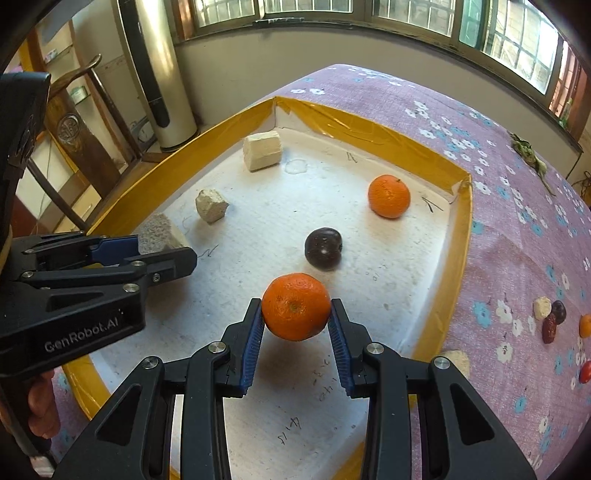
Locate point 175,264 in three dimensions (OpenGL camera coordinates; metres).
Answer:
(-0.070, -0.011, -0.122)

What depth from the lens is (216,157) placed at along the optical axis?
207mm

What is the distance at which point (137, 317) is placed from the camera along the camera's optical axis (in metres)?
0.07

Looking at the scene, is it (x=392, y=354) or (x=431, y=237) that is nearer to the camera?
(x=392, y=354)

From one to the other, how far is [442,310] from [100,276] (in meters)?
0.17

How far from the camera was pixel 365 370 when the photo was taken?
7.0cm

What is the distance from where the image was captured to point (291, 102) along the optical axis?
0.710ft

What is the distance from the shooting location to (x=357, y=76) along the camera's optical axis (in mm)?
362

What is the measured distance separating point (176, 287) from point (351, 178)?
175 mm

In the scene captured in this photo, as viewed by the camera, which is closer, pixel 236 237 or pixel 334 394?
pixel 334 394

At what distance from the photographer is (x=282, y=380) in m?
0.12

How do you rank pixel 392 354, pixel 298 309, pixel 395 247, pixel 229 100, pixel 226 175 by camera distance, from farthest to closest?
pixel 229 100 → pixel 226 175 → pixel 395 247 → pixel 298 309 → pixel 392 354

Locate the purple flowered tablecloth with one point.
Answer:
(517, 229)

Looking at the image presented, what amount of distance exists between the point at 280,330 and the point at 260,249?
0.07 metres

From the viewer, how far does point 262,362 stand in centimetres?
12.3

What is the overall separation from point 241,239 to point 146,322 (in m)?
0.10

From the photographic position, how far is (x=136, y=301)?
0.220 feet

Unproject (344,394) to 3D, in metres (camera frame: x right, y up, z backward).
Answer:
(0.030, -0.087, -0.112)
